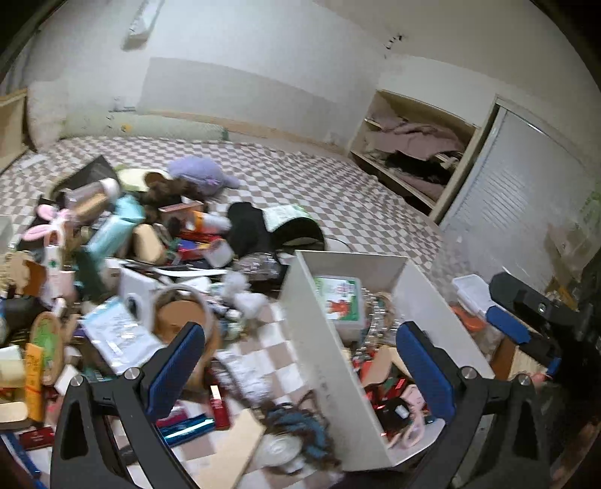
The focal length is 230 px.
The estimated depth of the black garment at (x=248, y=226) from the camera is 455 mm.
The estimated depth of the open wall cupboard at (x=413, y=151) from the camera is 1077 mm.
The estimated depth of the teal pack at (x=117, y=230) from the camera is 226 mm.
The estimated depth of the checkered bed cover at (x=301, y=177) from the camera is 937 mm.
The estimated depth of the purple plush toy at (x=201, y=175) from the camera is 519 mm.
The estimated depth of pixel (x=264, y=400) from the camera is 230 mm.
